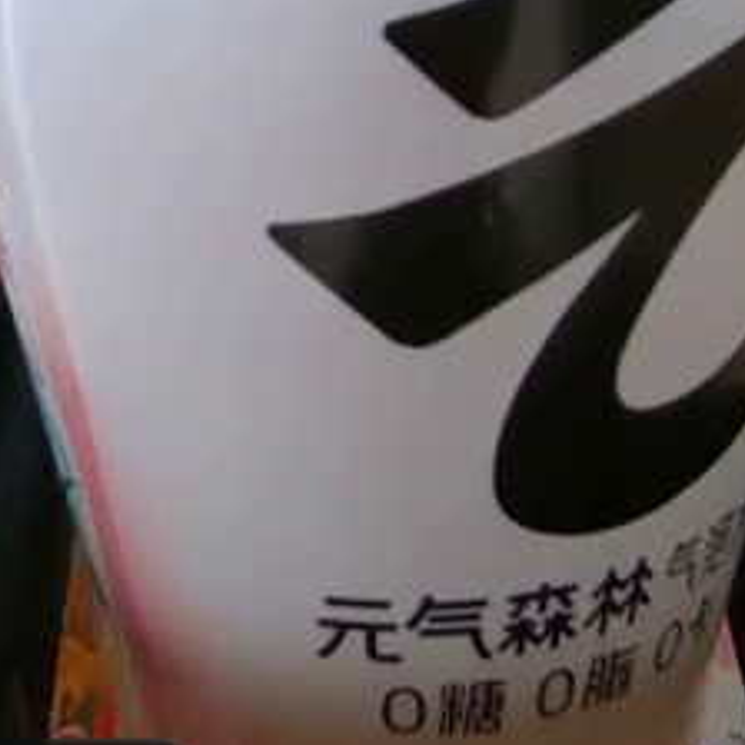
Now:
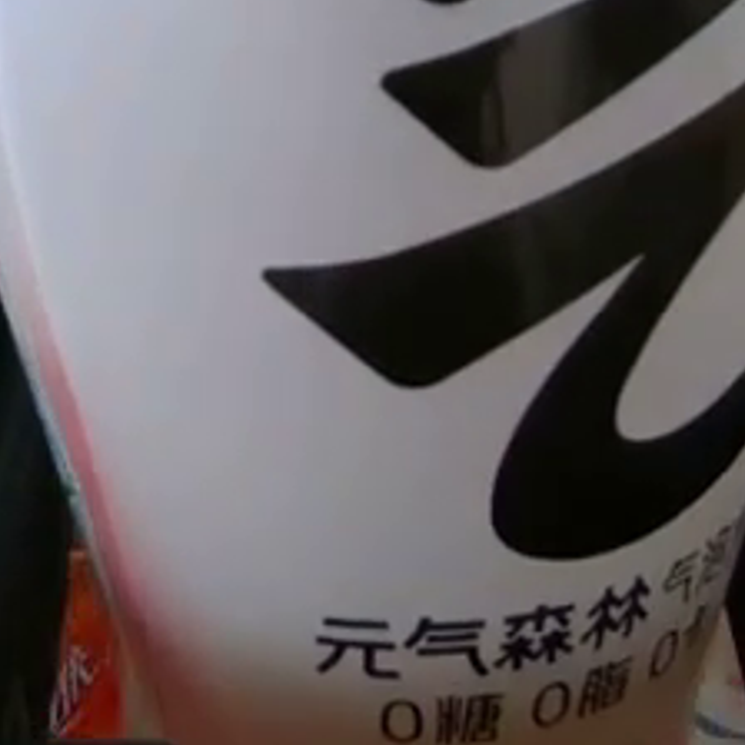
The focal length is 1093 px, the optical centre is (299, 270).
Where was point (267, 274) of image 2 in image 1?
moved
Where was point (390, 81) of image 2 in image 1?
moved
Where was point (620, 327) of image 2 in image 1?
on the gripper
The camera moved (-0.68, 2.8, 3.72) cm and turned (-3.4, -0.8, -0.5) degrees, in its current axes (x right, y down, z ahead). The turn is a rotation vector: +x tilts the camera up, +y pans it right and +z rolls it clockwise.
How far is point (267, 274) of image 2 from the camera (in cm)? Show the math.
Match in image 1: it moved, so can't triangulate
Depth by eye ≈ 6.4 cm
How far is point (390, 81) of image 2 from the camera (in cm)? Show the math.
Match in image 1: it moved, so can't triangulate
Depth by eye ≈ 5.8 cm
